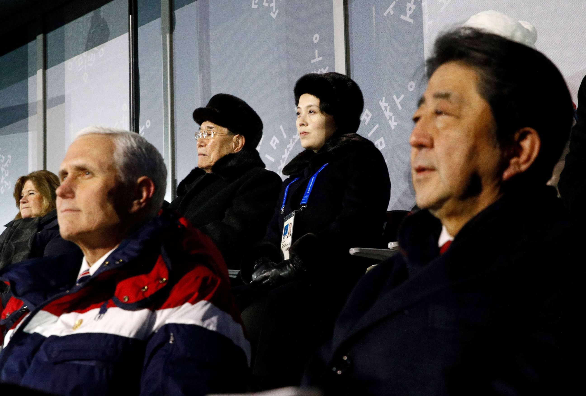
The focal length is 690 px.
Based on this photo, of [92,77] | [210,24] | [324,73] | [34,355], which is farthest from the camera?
[92,77]

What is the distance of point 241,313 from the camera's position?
9.70 ft

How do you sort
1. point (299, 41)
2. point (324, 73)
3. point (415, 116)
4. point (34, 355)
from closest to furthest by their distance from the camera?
1. point (415, 116)
2. point (34, 355)
3. point (324, 73)
4. point (299, 41)

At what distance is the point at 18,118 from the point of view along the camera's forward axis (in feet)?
28.4

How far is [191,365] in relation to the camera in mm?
1716

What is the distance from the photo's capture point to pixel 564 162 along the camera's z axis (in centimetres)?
242

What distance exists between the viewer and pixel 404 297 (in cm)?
132

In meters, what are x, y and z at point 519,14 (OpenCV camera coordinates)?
(1.29, -1.04, 3.89)

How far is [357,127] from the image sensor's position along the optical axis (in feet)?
11.8

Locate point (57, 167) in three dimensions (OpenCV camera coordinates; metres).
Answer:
(-2.81, -0.36, 8.19)

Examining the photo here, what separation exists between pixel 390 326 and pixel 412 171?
0.37m

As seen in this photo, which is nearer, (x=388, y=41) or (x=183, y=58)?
(x=388, y=41)

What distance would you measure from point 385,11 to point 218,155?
158 centimetres

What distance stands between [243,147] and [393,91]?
112 centimetres

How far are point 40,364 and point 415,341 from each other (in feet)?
3.62

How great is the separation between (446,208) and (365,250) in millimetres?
1061

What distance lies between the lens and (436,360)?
125 centimetres

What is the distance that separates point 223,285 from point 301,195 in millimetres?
1428

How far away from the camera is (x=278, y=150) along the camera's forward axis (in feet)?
18.0

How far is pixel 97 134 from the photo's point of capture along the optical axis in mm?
2150

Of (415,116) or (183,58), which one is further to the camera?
(183,58)

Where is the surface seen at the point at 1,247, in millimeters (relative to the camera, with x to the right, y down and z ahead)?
(-2177, 371, 5121)

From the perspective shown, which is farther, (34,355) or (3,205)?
(3,205)
